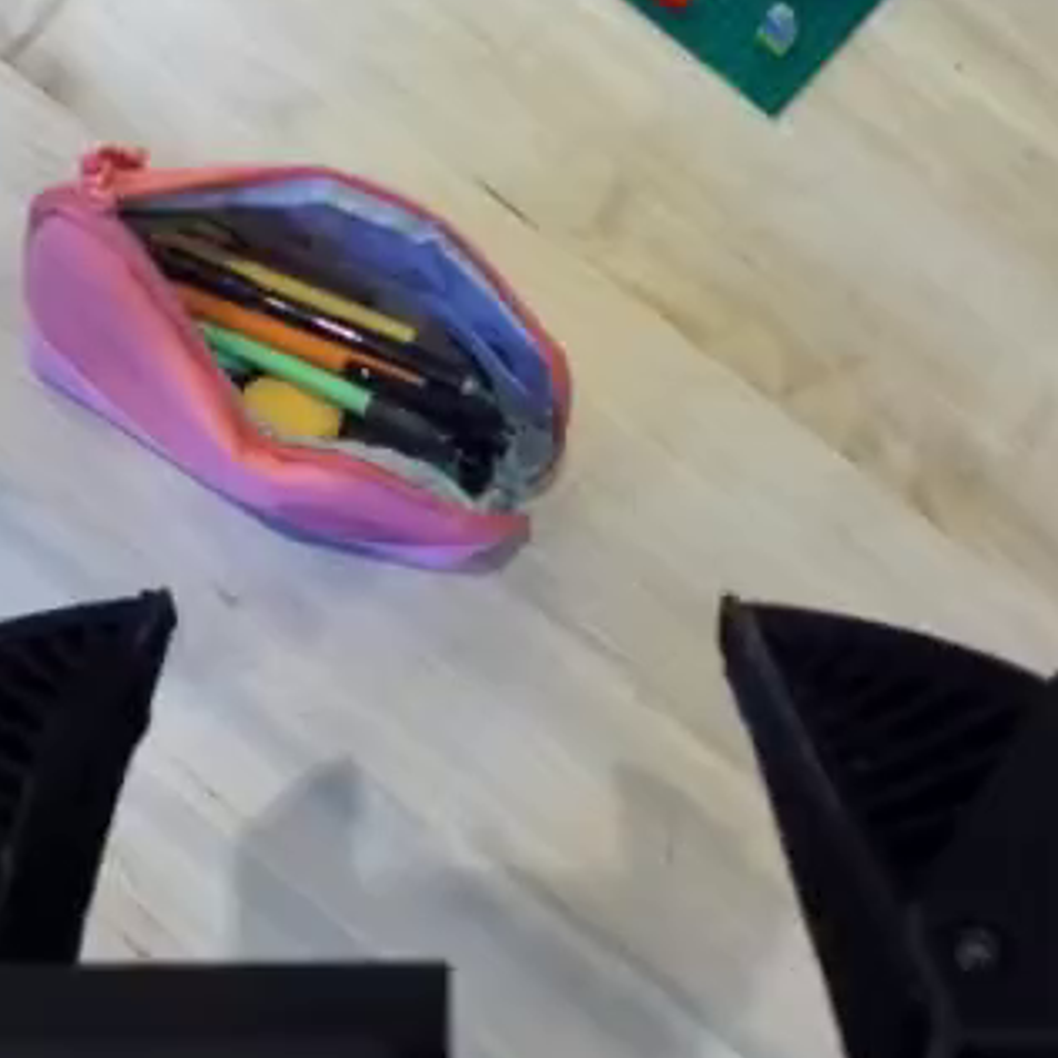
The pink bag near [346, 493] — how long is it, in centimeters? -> about 21.4 centimeters
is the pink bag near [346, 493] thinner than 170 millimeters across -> yes
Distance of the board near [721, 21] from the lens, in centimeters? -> about 56.7 centimeters
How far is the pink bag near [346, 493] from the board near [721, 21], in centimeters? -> about 30.7 centimeters
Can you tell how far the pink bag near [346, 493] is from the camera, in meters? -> about 0.429 meters
